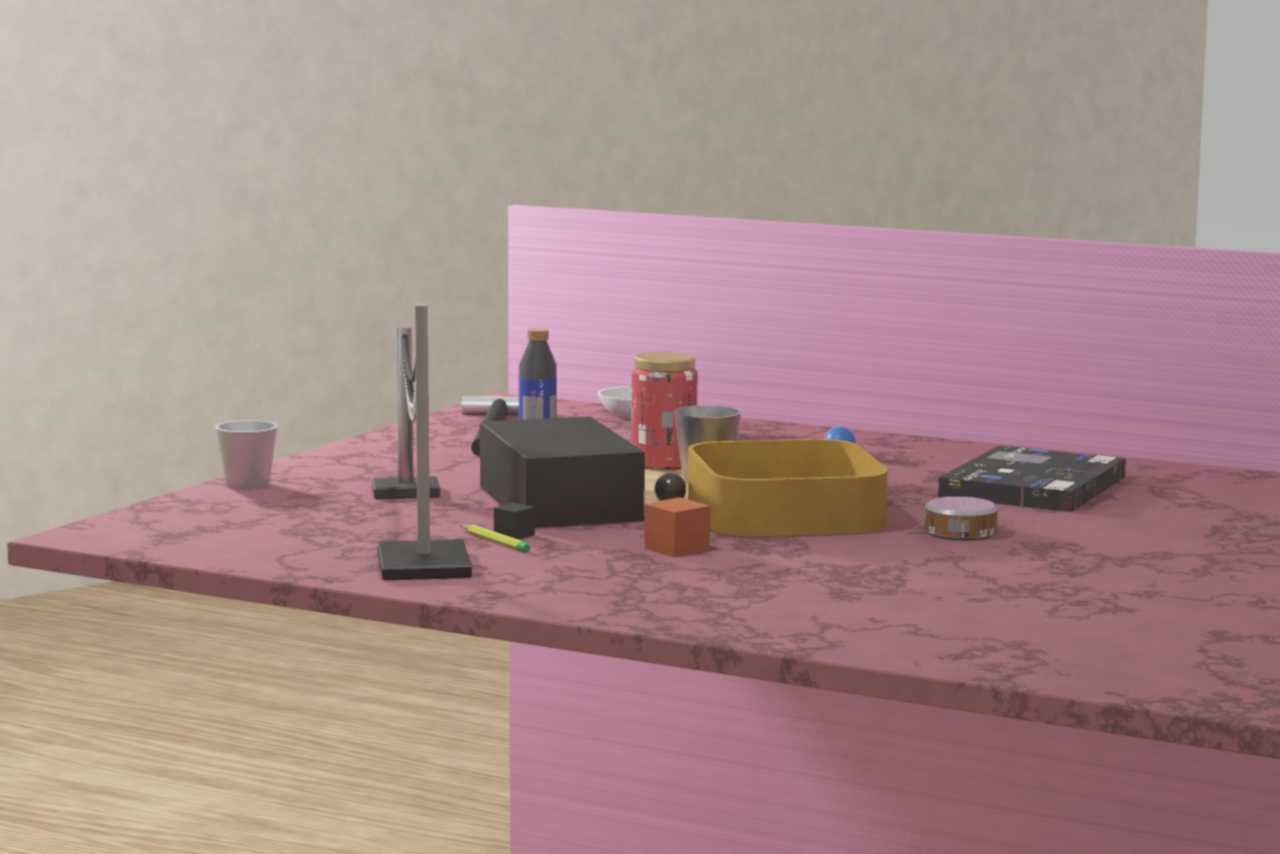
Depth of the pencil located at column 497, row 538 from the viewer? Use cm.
about 285 cm
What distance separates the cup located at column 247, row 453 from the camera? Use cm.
about 311 cm
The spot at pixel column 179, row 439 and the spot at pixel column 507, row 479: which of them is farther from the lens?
the spot at pixel column 179, row 439
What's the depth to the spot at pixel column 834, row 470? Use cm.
about 312 cm
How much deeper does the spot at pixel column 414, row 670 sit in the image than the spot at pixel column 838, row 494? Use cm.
about 224 cm
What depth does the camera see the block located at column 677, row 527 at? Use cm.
about 279 cm
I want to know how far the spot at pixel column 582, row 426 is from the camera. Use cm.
about 310 cm
